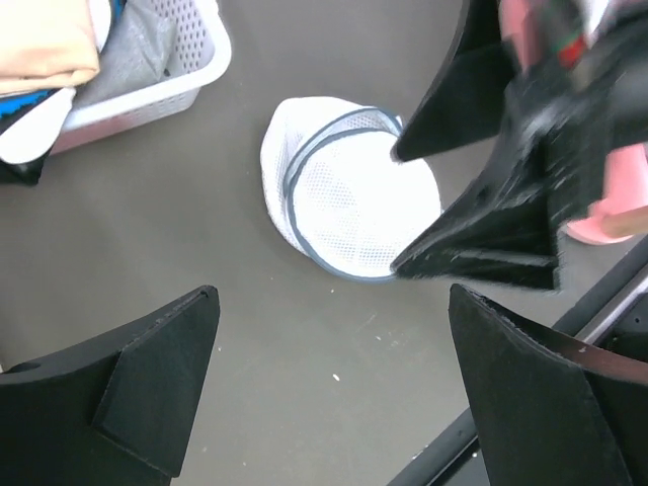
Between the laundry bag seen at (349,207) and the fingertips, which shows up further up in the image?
the laundry bag seen at (349,207)

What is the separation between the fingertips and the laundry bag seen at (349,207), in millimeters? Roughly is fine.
~262 mm

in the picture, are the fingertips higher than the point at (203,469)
yes

